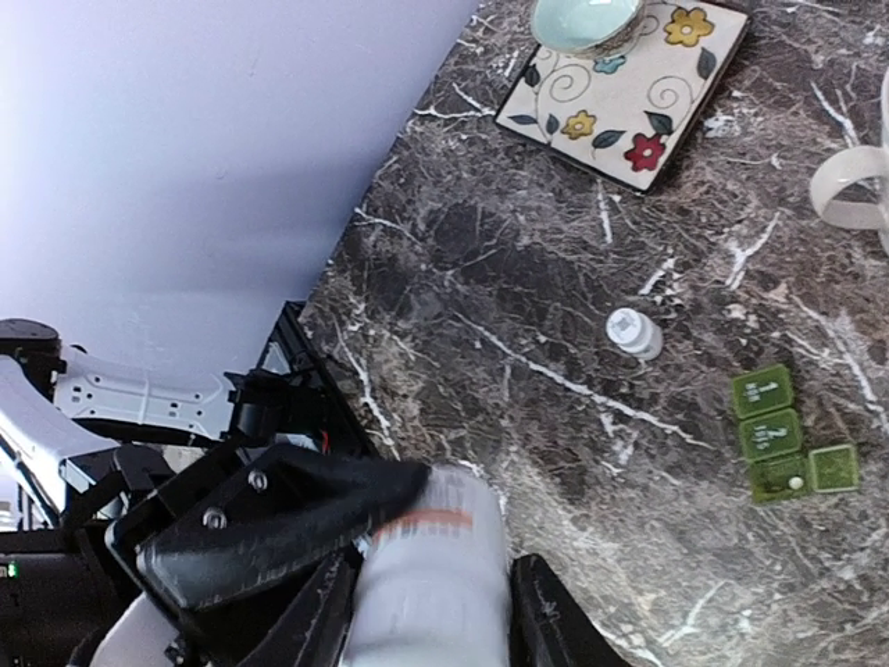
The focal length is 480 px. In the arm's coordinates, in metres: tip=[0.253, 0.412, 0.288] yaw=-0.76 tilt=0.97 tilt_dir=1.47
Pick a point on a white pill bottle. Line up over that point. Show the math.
White pill bottle: pixel (434, 607)
Spot straight below the gripper: (433, 576)
Error right in the picture ≈ 0.013 m
Error up in the picture ≈ -0.002 m
Picture right, in the arm's axes = (cos(yaw), sin(yaw)) = (cos(-0.76), sin(-0.76)) = (0.725, -0.689)
Picture up, in the arm's axes = (-sin(yaw), cos(yaw)) = (0.689, 0.725)
Move = error right × picture right + error up × picture up = 0.013 × (0.725, -0.689) + (-0.002) × (0.689, 0.725) = (0.008, -0.010) m
Target = tip + move = (0.253, 0.412) + (0.008, -0.010) = (0.261, 0.402) m
Distance to move = √(0.008² + (-0.010)²) = 0.013 m
Already lined up (within 0.02 m)? 0.013 < 0.02, so yes
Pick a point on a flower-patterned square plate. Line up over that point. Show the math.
Flower-patterned square plate: pixel (618, 114)
Spot straight below the gripper: (433, 576)
Error right in the picture ≈ -0.016 m (measured parallel to the ground, though from here the point appears right of the landing spot)
Error up in the picture ≈ 0.313 m
Picture right, in the arm's axes = (cos(yaw), sin(yaw)) = (cos(-0.76), sin(-0.76)) = (0.725, -0.689)
Picture up, in the arm's axes = (-sin(yaw), cos(yaw)) = (0.689, 0.725)
Move = error right × picture right + error up × picture up = -0.016 × (0.725, -0.689) + 0.313 × (0.689, 0.725) = (0.204, 0.238) m
Target = tip + move = (0.253, 0.412) + (0.204, 0.238) = (0.457, 0.650) m
Distance to move = √(0.204² + 0.238²) = 0.313 m
Already lined up (within 0.02 m)? 0.313 ≥ 0.02, so no
